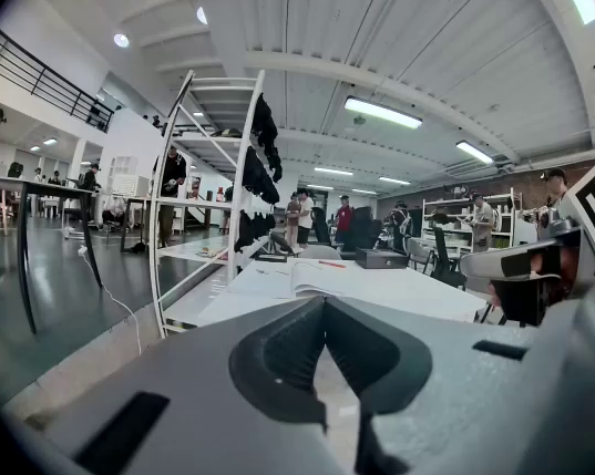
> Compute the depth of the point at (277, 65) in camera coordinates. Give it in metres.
1.337
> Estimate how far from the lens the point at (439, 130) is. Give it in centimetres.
202.5
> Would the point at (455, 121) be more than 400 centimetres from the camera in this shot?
No
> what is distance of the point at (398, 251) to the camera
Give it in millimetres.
804
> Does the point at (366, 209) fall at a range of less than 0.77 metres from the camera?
No
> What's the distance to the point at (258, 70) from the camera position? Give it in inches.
61.7
